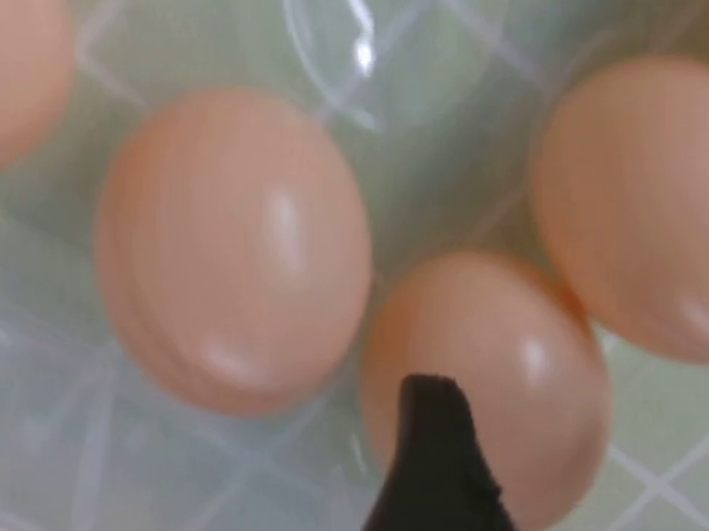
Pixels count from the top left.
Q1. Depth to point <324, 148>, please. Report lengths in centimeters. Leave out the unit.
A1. 12.4

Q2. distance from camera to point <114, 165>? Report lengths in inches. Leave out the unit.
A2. 4.8

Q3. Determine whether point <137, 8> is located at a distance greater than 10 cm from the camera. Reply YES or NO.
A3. YES

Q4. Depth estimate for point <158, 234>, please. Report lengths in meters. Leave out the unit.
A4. 0.115

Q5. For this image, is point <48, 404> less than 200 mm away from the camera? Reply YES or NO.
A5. YES

